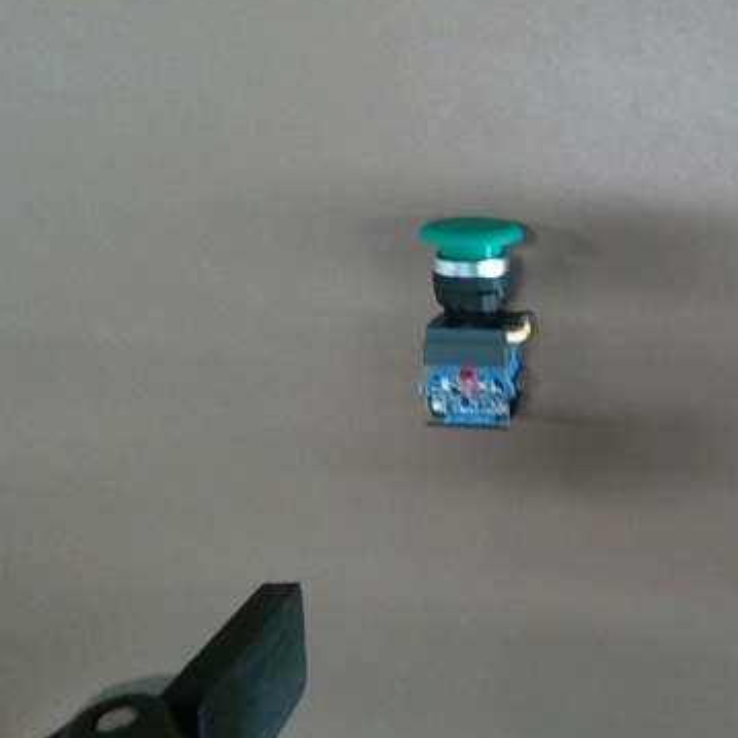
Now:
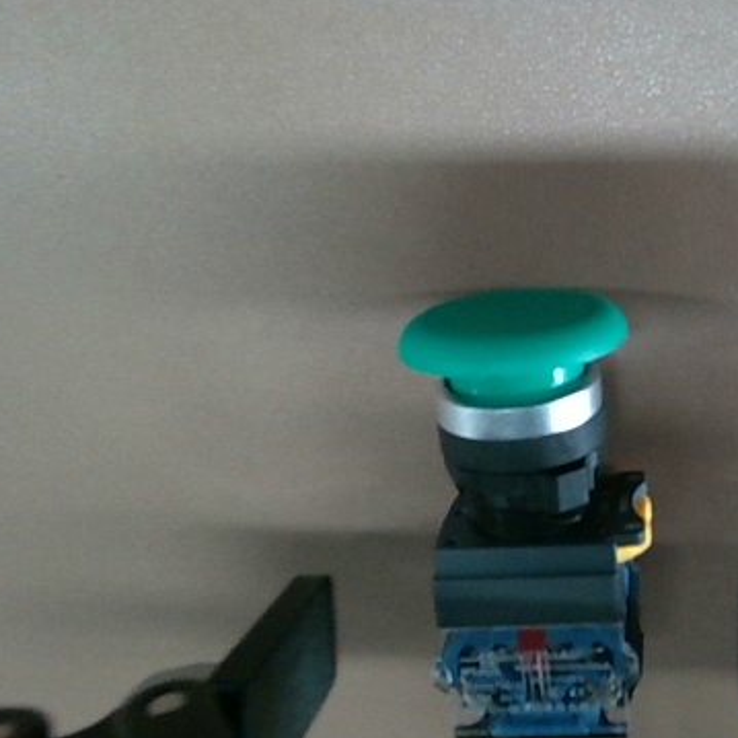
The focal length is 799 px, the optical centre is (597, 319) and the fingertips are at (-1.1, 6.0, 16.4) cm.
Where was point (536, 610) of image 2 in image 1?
[470, 359]
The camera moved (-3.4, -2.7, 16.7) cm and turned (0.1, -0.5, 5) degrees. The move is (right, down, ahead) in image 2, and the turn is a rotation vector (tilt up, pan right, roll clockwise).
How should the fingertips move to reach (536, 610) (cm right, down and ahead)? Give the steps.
Same point in image 1: (470, 359)
Lens distortion: small
Without the rotation = (470, 359) rotated by (-0.1, 0.5, -5) degrees = (481, 371)
Shift in y = 371 − 610 = -239 px
Pixels from centre = 371 − 319 = 52 px
Depth = (focal length × move down − pixels from centre × move ahead) ÷ shift = (799 × (-2.7) − 52 × 16.7) ÷ (-239) = (-2157.3 − 868.4) ÷ (-239) = -3025.7 ÷ (-239) = 12.7 cm
Right of the camera = (x − centre x) × depth ÷ focal length = (536 − 597) × 12.7 ÷ 799 = -1.0 cm
Down from the camera = (y − centre y) × depth ÷ focal length = (610 − 319) × 12.7 ÷ 799 = 4.6 cm
From the fingertips = (right, down, depth) − fingertips = (-1.0, 4.6, 12.7) − (-1.1, 6.0, 16.4) = (0.1, -1.4, -3.7) cm
Between the fingers? maybe
